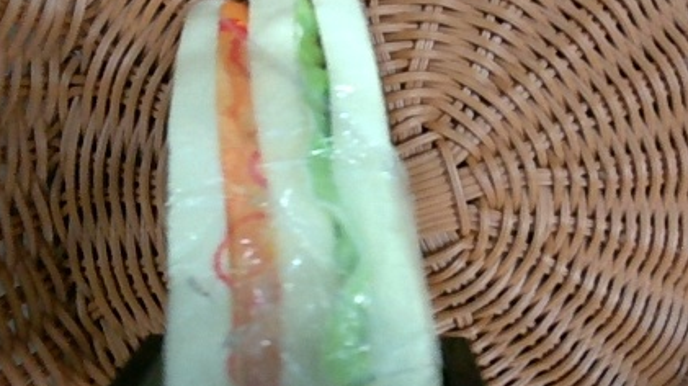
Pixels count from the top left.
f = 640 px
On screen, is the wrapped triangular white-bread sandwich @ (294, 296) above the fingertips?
Yes.

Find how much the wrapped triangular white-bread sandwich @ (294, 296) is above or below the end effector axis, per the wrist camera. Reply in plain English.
Roughly 1.2 inches up.

